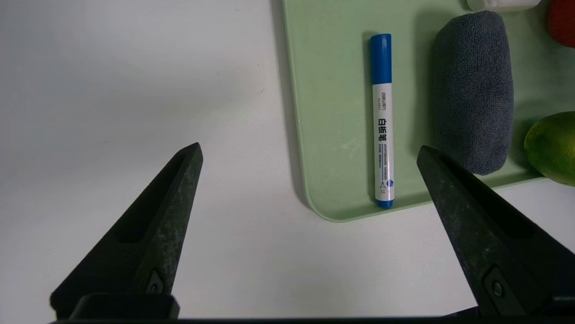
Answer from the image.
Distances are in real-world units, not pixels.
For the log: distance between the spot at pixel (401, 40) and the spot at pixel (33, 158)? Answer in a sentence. As the crow flies, the spot at pixel (401, 40) to the spot at pixel (33, 158) is 298 mm.
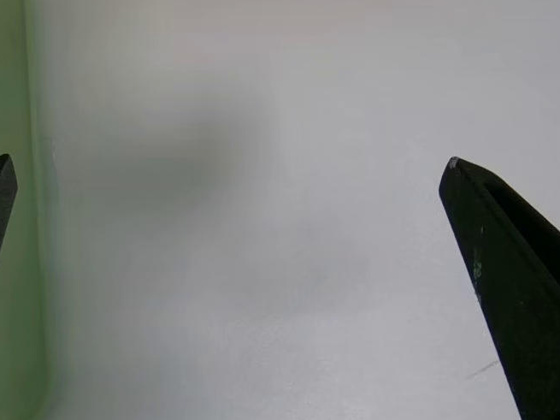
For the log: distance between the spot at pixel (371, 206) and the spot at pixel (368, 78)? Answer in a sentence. As the crow flies, the spot at pixel (371, 206) to the spot at pixel (368, 78) is 61 mm.
